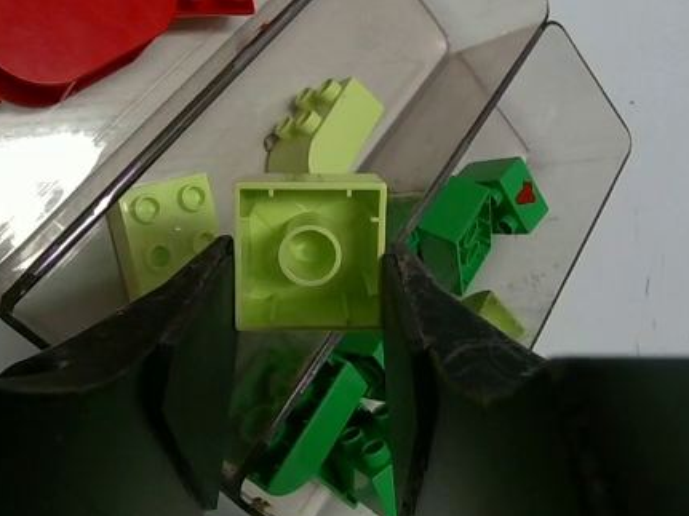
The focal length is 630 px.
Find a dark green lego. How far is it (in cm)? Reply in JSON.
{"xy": [518, 205], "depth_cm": 28.6}
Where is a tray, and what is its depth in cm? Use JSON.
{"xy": [3, 221], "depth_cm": 20.1}
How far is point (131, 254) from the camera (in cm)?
20.1
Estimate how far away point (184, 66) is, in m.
0.239
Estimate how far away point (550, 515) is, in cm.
4.0
